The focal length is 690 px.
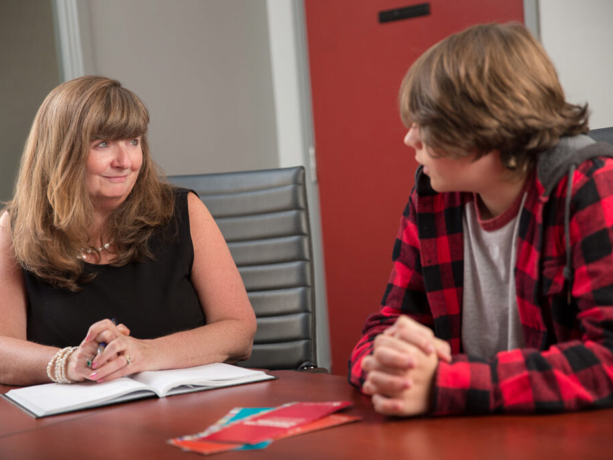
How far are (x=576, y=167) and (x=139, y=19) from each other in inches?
96.2

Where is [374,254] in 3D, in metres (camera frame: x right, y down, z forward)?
(0.33, 0.12, 3.41)

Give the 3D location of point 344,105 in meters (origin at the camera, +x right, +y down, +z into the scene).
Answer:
(0.19, -0.61, 3.43)

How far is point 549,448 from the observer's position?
30.9 inches

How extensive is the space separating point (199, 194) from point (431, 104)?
115cm

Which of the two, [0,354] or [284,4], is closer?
[0,354]

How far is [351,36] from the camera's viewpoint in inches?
133

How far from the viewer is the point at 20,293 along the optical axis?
5.21 feet

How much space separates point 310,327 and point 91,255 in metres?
0.66

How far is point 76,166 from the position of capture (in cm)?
159

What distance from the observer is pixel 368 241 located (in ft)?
11.2

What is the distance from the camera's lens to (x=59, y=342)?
5.12 feet

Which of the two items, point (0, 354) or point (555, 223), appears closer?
point (555, 223)

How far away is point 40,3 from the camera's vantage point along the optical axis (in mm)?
2717

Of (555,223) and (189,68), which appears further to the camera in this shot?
(189,68)

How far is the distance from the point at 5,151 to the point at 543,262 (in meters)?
2.23

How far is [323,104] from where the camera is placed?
138 inches

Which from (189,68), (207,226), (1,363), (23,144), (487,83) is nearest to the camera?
(487,83)

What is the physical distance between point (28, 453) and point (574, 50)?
253 cm

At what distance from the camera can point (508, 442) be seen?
82cm

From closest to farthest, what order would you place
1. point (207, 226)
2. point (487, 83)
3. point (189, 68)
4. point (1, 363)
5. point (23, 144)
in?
point (487, 83) → point (1, 363) → point (207, 226) → point (23, 144) → point (189, 68)

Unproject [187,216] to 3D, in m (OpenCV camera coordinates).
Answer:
(-0.30, -0.03, 1.72)

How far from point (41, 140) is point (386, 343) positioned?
3.58 ft
